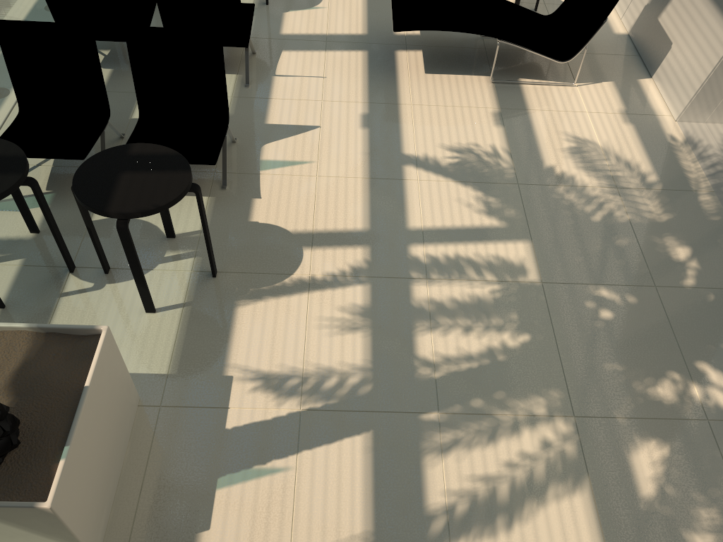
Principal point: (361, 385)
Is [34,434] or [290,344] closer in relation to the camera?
[34,434]

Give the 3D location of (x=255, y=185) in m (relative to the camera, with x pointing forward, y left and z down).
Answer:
(4.87, 0.84, -1.58)

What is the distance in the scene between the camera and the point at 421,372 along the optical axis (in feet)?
12.6

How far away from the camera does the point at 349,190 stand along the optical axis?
16.0ft

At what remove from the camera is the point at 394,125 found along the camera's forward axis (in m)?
5.45

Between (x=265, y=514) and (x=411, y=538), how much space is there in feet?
2.54

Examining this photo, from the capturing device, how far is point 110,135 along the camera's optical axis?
5171 millimetres

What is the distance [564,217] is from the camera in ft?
15.8

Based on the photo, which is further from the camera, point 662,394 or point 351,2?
point 351,2

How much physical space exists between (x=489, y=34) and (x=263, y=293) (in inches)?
137

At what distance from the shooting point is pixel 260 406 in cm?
364

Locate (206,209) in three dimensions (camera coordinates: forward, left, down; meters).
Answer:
(4.67, 1.17, -1.33)

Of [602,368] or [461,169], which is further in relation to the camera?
[461,169]

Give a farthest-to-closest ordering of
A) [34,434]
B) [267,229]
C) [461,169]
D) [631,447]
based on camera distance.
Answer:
1. [461,169]
2. [267,229]
3. [631,447]
4. [34,434]

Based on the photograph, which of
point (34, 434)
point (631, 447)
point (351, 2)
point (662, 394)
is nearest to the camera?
point (34, 434)

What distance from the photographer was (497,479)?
3429 mm

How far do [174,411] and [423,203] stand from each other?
255 cm

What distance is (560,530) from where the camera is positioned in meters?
3.27

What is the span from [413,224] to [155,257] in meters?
1.90

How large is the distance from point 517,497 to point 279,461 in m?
1.32

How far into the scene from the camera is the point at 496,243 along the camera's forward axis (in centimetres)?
459

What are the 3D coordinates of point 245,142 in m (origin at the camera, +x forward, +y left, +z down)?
(5.21, 0.98, -2.06)

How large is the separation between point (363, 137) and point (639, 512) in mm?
3759
